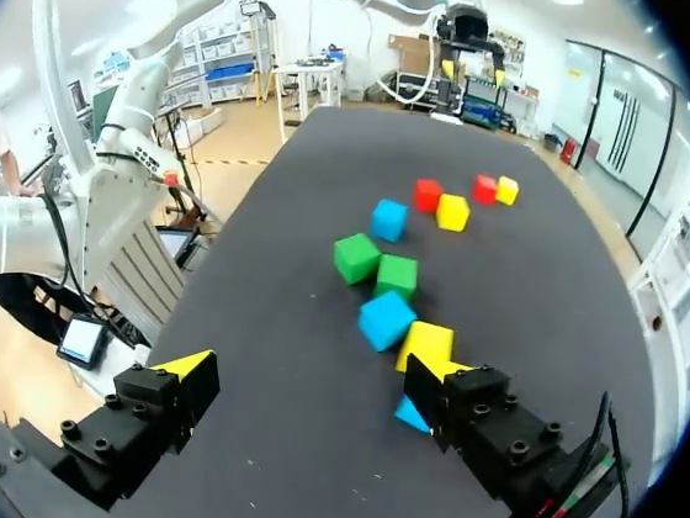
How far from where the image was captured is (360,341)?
20.1 cm

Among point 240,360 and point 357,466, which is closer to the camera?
point 357,466

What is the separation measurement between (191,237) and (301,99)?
2.407m

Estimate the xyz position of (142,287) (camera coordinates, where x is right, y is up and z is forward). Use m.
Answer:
(-0.430, -0.061, 0.430)

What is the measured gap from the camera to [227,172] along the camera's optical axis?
1.939 metres

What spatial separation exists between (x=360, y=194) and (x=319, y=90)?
4062 mm

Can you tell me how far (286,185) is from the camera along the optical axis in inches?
13.79

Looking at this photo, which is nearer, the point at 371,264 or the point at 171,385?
the point at 171,385

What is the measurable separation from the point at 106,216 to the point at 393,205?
455 mm

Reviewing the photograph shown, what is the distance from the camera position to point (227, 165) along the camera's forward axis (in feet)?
6.579

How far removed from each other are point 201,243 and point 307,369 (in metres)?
0.845

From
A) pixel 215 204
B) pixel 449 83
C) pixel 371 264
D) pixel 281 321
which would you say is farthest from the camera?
pixel 449 83

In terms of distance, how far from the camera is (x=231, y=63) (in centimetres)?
324.6

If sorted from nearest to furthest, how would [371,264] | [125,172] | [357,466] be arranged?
[357,466]
[371,264]
[125,172]

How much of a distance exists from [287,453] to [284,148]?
0.458 metres

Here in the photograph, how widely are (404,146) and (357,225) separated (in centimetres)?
27.1

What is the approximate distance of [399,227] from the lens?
267mm

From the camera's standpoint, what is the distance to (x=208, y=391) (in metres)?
0.084

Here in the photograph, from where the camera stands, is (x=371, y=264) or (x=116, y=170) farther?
(x=116, y=170)

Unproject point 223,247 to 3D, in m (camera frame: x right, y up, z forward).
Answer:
(-0.133, 0.013, 0.265)

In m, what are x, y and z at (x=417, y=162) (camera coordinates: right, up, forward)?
(0.128, 0.168, 0.422)

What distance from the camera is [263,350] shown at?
189 millimetres

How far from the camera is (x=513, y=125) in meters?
3.331
